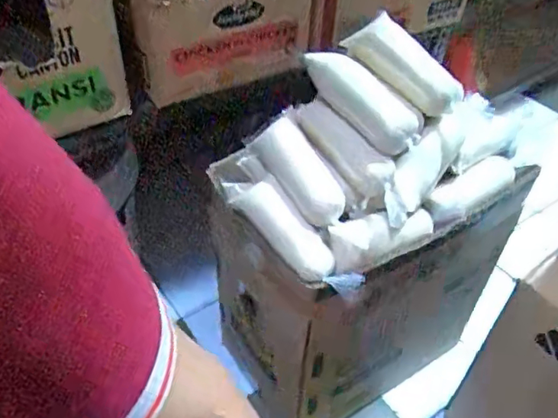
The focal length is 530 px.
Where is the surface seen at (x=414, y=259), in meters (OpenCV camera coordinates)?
(0.156, 0.059, 0.615)

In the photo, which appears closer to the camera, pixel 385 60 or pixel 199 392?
pixel 199 392

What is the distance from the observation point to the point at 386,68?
578mm

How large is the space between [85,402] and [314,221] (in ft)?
1.11

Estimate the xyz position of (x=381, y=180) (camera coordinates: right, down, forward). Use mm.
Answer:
(105, -29, 547)

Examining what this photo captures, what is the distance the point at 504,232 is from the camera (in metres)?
0.75

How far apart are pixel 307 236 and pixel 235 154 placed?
14.8 cm

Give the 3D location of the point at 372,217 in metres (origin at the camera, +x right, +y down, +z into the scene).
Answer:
(0.103, 0.010, 0.582)

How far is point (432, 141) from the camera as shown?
55.6 centimetres

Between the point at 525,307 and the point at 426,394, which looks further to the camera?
the point at 426,394

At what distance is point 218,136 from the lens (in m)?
0.66

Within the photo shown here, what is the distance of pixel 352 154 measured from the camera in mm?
573

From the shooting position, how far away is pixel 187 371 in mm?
300

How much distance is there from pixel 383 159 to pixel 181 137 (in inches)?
10.58

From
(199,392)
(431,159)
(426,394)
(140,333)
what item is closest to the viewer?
(140,333)

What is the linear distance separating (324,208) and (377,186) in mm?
61

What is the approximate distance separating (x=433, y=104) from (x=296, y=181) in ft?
0.56

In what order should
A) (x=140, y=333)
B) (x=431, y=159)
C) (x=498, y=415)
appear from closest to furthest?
(x=140, y=333), (x=431, y=159), (x=498, y=415)

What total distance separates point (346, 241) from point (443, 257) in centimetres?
18.1

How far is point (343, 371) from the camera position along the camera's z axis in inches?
28.14

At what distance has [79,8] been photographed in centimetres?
52.2

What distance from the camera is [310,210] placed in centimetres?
56.6

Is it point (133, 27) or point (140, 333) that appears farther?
point (133, 27)
